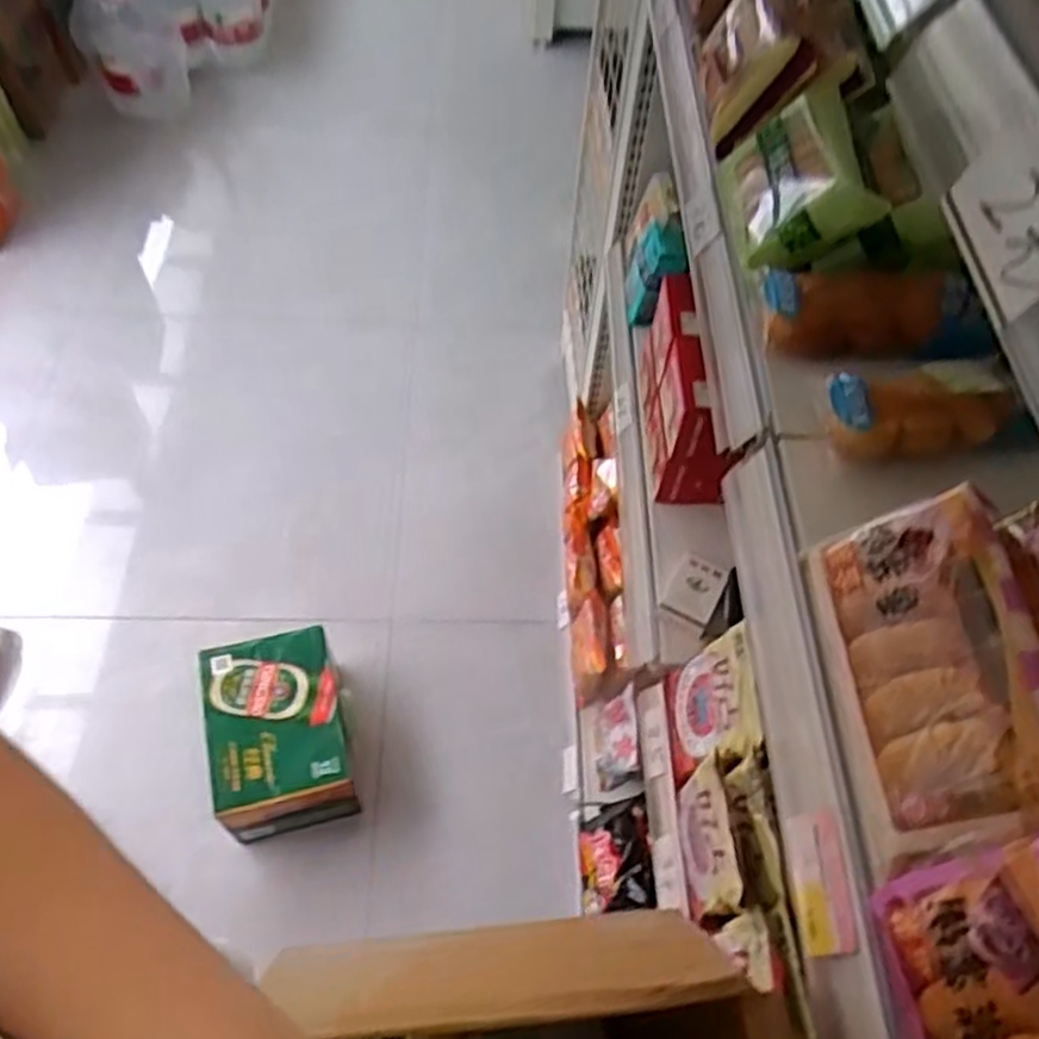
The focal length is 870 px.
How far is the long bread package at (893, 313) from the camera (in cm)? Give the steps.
Edges: (766, 313), (986, 315)
True span ≈ 15.8 cm
Apparent span = √((986 − 766)² + (315 − 313)²) = 220 px
Depth = focal length × true span / apparent span = 870 × 15.8 / 220 = 62.5 cm
